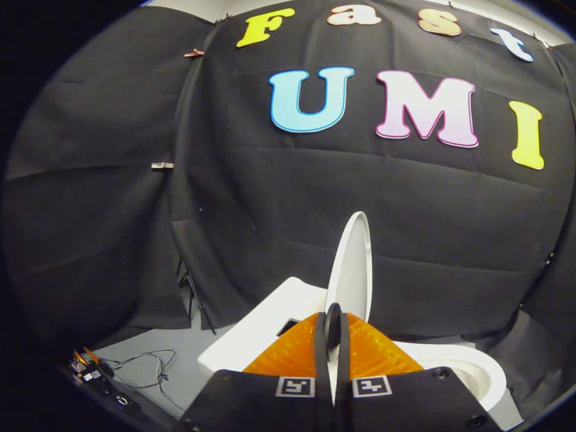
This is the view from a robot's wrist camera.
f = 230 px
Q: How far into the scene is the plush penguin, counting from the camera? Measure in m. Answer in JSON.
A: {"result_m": null}
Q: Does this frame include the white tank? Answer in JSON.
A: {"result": true}
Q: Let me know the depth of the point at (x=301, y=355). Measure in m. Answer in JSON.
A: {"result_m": 0.088}
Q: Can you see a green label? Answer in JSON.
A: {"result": false}
